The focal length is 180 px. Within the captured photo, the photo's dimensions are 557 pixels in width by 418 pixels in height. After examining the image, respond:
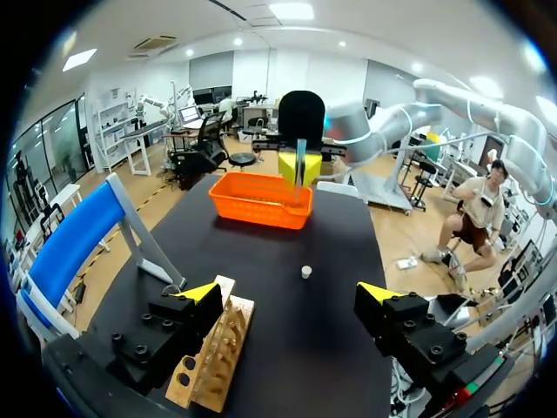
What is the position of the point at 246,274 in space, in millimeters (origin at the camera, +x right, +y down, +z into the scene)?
(-94, 130, 405)

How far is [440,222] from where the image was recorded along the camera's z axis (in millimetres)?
1997

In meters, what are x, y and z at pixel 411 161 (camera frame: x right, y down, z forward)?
(1.940, -0.891, 2.338)

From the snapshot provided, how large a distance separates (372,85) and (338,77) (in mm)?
936

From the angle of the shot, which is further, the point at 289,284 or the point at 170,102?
the point at 170,102

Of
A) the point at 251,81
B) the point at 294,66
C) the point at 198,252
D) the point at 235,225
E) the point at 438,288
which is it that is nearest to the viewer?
the point at 198,252

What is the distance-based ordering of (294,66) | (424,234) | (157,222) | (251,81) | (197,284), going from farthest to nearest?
(251,81), (294,66), (424,234), (157,222), (197,284)

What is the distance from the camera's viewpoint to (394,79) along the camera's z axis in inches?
130.72

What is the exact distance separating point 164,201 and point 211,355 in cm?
216.8

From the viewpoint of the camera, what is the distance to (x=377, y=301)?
0.08 metres

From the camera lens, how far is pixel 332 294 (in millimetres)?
380

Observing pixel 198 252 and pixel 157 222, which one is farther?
pixel 157 222

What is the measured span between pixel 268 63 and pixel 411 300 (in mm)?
5624

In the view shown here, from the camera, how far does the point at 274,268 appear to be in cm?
42.6

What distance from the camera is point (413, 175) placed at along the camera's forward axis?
319.6 cm

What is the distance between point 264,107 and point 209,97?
2.64 meters

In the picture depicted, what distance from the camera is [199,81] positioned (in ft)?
13.75

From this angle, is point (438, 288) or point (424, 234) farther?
point (424, 234)

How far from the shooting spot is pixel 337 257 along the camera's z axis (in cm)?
46.8

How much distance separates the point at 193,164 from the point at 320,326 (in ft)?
5.48

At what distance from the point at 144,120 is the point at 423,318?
18.113 feet

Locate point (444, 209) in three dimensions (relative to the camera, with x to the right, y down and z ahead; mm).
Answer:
(2681, -150, 2324)

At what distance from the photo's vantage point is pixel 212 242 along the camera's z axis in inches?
18.47
